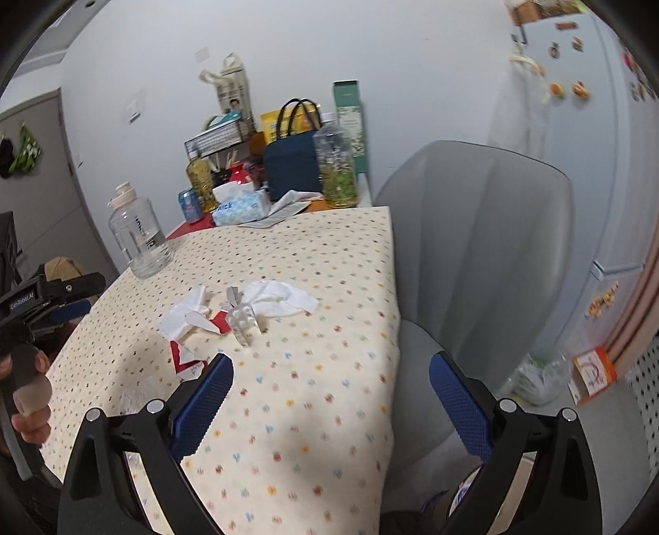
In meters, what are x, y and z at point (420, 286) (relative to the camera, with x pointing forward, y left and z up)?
(0.604, -0.226, -0.010)

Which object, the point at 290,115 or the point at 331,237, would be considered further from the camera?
the point at 290,115

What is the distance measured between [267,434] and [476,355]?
410 millimetres

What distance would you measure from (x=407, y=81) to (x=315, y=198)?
2.000 ft

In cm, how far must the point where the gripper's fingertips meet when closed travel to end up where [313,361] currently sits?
13.5

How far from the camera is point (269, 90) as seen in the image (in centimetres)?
75.6

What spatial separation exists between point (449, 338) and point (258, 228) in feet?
1.71

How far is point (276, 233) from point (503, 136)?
95.5 centimetres

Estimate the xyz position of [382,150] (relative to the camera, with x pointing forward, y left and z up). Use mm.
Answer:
(868, -205, 510)

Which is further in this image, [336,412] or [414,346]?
[414,346]

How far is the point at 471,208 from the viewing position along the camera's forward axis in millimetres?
440

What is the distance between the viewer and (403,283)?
623 millimetres

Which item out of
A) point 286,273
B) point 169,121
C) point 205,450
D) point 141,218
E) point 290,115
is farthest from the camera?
point 169,121

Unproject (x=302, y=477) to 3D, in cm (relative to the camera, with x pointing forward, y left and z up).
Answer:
(15.8, 2.2, -15.6)

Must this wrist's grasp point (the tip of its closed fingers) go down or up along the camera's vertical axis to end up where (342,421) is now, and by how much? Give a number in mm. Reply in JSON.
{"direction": "down", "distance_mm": 84}

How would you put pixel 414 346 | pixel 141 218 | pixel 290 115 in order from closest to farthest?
pixel 141 218
pixel 414 346
pixel 290 115

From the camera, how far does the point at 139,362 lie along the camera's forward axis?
0.910 ft

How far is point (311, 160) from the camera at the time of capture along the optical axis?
601mm

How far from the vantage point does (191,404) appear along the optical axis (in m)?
0.07

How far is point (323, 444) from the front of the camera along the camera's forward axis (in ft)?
0.59

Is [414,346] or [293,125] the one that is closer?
[414,346]

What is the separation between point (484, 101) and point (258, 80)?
892 millimetres

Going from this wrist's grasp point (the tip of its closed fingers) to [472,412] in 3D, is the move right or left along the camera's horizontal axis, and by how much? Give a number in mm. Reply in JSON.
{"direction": "right", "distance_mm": 48}

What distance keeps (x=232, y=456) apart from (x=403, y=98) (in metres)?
1.07

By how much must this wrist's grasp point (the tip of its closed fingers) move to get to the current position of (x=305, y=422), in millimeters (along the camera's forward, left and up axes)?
(71, 22, -87)

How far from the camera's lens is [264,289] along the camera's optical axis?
13.37 inches

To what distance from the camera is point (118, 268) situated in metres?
1.44
